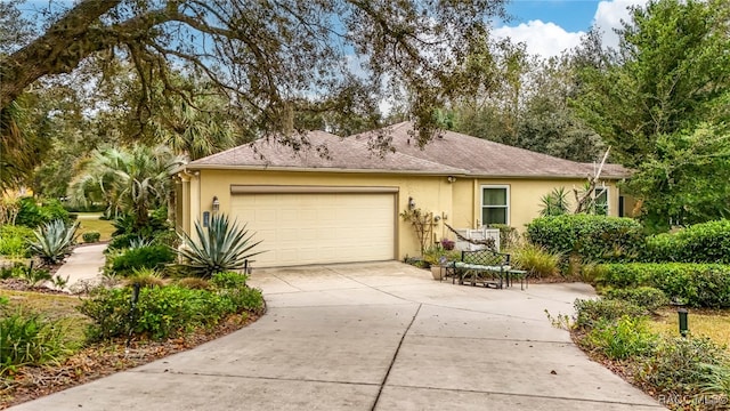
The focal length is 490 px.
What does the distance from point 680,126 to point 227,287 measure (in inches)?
495

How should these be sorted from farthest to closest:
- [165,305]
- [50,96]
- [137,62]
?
1. [50,96]
2. [137,62]
3. [165,305]

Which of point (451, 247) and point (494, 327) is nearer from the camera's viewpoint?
point (494, 327)

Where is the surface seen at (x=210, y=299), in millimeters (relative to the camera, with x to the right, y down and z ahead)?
(-2254, 1372, 7152)

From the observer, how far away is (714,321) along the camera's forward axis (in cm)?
835

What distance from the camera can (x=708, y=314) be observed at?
9.05 m

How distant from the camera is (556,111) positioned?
87.1 feet

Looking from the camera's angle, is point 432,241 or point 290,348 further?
point 432,241

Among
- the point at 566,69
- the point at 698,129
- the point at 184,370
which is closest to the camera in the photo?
the point at 184,370

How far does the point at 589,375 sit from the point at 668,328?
3.57 m

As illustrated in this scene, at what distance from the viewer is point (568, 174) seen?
16.8 metres

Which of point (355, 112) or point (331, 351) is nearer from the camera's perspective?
point (331, 351)

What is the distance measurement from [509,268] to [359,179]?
16.9 ft

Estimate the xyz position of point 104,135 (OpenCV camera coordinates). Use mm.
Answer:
(-5392, -1451, 10148)

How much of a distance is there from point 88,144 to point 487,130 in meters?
21.8

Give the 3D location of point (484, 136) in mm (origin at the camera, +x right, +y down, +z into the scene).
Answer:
(6922, -4007, 28484)

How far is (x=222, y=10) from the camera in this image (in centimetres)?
740

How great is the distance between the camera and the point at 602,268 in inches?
445

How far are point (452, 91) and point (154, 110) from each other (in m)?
5.75

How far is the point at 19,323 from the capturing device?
4.75 metres

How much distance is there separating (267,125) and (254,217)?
4863 millimetres

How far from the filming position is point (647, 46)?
514 inches

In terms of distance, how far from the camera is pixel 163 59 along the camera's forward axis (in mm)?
8391
